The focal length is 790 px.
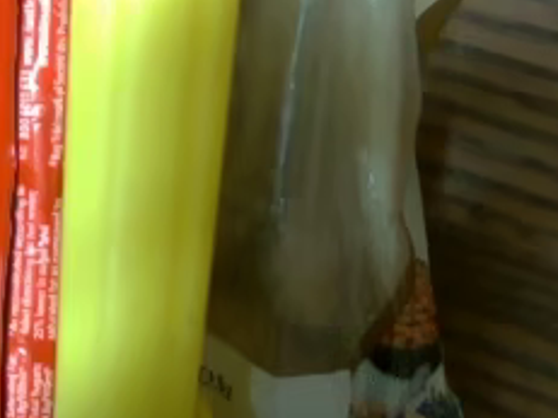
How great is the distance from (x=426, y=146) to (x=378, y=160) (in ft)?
0.07

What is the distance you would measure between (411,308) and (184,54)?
4.5 cm

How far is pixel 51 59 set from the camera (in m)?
0.08

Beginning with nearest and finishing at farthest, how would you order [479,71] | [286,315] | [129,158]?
[129,158] < [286,315] < [479,71]

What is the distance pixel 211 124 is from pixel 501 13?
5.7 cm

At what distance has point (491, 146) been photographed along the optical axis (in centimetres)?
11.1

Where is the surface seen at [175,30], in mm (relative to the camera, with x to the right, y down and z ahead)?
(-9, -14, 65)

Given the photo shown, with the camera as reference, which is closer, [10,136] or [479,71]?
[10,136]

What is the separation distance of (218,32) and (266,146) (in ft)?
0.08

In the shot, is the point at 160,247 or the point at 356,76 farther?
the point at 356,76

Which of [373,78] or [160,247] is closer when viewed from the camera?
[160,247]

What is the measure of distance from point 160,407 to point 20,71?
0.04m

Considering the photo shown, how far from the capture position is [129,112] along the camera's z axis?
0.07 metres

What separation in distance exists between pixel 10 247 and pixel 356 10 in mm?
46

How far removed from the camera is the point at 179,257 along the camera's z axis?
0.223 feet

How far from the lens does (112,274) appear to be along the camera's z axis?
67mm

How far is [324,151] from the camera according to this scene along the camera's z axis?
9.1 cm

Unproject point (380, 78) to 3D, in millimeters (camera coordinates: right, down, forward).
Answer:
(11, -14, 93)

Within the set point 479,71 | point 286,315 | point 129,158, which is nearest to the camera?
point 129,158

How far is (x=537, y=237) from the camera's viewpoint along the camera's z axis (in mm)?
109

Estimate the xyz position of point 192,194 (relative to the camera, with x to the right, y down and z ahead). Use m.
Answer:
(-0.008, -0.001, 0.067)

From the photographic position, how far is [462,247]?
112 millimetres

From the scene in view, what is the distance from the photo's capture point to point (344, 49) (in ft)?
0.30
